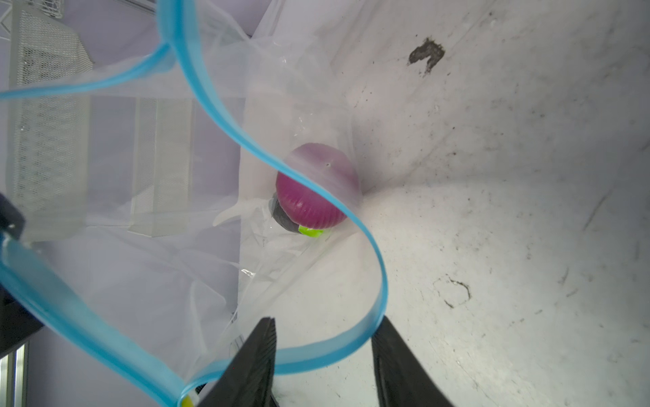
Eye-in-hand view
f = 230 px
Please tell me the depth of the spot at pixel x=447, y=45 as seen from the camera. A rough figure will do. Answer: Around 0.17 m.
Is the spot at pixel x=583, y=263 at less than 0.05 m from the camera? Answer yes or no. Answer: no
